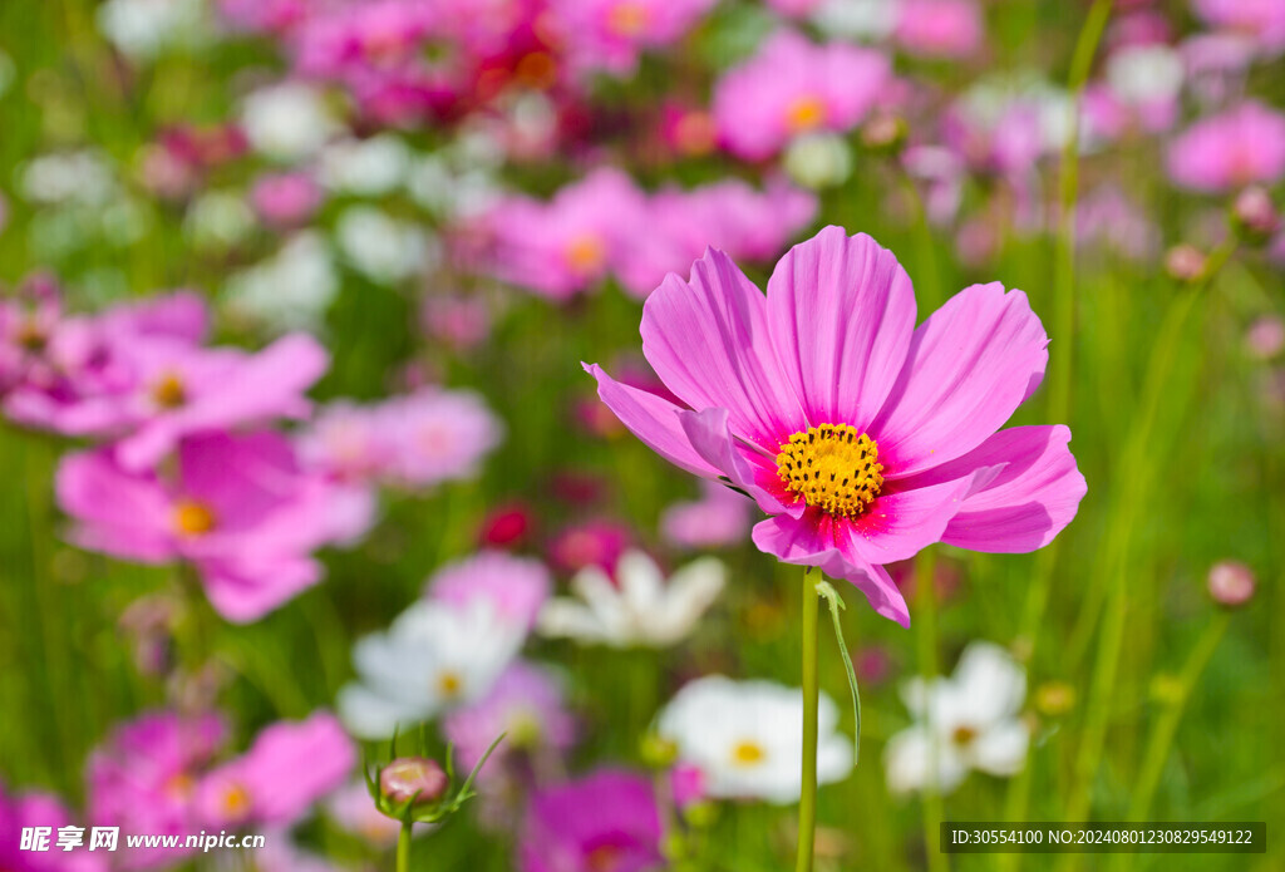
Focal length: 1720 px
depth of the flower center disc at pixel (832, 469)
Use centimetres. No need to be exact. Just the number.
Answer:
27
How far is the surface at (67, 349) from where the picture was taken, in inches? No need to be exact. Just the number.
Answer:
16
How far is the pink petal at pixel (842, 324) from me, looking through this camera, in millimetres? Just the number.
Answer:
276
